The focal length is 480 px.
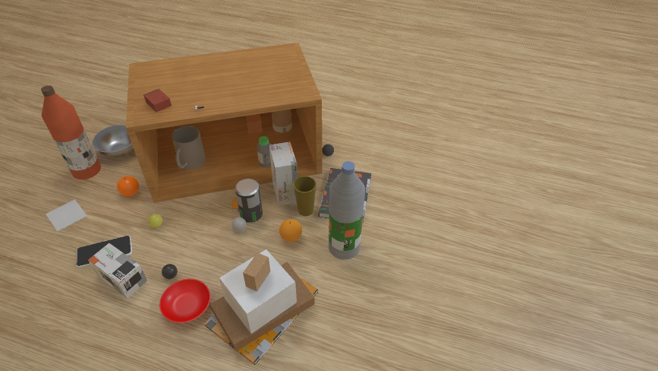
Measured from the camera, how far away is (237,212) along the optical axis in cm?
143.4

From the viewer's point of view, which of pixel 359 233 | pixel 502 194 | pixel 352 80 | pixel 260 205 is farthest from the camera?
pixel 352 80

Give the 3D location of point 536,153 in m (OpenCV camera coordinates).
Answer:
(0.699, -0.108, 1.629)

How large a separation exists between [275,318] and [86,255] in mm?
569

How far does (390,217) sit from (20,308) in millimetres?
1000

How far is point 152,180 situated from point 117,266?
11.27 inches

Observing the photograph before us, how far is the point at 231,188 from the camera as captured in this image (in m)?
1.50

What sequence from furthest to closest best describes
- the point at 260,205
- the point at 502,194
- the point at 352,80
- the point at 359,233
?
1. the point at 352,80
2. the point at 502,194
3. the point at 260,205
4. the point at 359,233

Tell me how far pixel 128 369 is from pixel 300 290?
431 mm

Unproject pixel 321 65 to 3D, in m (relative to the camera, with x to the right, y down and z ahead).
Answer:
(-0.031, -0.492, 1.991)

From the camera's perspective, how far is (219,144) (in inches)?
63.77

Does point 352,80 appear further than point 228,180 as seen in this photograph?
Yes

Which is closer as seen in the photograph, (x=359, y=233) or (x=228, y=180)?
(x=359, y=233)

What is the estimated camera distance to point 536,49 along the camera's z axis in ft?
6.88

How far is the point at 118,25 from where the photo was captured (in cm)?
221.1

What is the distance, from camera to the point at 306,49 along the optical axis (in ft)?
6.82

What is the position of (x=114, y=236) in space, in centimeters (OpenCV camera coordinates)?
(-60.8, 14.5, 136.6)

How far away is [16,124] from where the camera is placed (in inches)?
67.34

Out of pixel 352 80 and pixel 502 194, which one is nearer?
pixel 502 194

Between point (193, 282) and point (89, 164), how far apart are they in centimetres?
56.8

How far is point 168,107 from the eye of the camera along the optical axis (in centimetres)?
131.2

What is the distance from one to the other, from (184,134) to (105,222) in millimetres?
351

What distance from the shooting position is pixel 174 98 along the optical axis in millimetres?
1342
